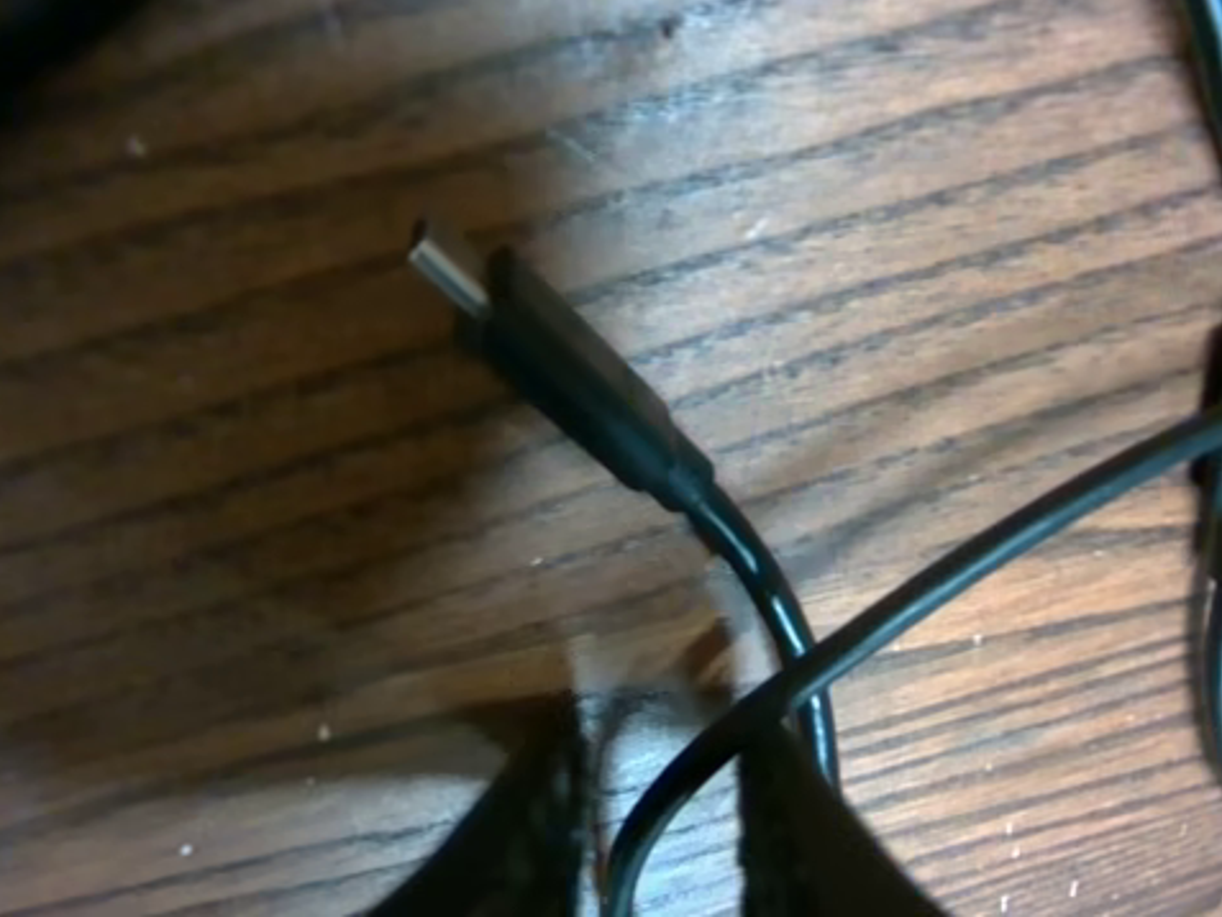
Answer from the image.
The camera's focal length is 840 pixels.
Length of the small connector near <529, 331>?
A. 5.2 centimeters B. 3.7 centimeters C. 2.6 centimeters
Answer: B
